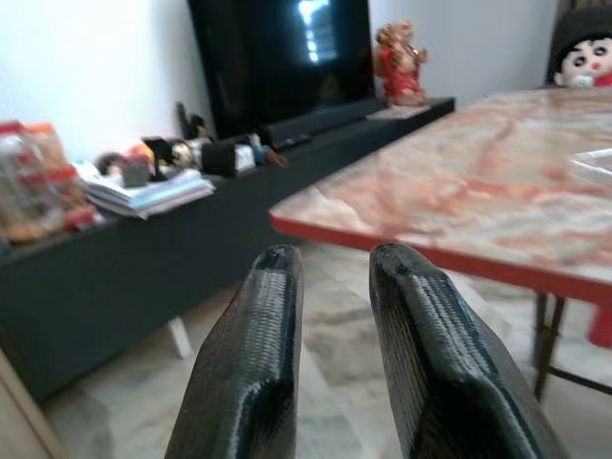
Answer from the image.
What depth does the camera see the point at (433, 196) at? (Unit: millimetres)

393 mm

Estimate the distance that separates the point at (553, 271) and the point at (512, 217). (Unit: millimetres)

87 mm

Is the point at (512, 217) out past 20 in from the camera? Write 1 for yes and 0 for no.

0

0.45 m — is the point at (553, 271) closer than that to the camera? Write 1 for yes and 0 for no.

1

